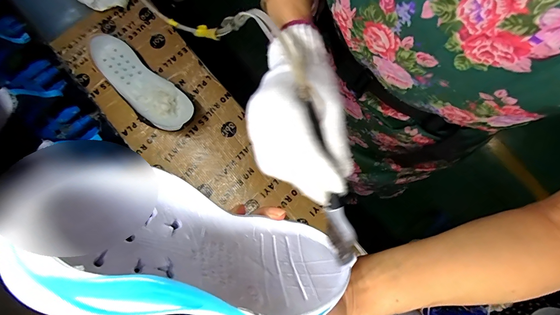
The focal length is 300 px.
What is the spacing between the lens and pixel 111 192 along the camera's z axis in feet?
0.56

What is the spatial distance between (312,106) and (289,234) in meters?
0.12

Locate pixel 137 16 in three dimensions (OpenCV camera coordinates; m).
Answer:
(-0.306, -0.302, 0.631)

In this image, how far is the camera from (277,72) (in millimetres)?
254

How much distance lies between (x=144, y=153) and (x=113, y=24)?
0.935ft

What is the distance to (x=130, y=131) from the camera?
0.61m

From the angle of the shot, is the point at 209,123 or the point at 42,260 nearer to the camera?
the point at 42,260

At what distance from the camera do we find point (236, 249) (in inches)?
8.83

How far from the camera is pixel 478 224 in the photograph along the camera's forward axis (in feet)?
0.94

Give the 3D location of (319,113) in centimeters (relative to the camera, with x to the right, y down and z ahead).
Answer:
(3.3, -3.7, 24.7)

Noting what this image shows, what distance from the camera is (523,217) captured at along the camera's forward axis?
27.3 cm

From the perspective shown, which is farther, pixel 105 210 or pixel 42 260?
pixel 105 210

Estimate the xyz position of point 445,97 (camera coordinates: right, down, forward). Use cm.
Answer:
(14.3, -5.1, 25.4)

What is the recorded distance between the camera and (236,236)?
0.23 metres

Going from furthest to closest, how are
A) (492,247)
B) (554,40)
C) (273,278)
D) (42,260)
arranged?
(492,247)
(273,278)
(554,40)
(42,260)

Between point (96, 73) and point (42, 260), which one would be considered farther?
point (96, 73)

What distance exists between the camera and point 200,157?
614 millimetres

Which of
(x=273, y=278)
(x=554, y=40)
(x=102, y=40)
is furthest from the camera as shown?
(x=102, y=40)

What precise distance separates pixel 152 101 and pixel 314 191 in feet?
1.56

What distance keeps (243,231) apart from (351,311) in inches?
4.77

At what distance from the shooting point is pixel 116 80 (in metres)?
0.60

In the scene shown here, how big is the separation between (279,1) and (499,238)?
0.30m

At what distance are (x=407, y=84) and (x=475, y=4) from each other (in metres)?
0.10
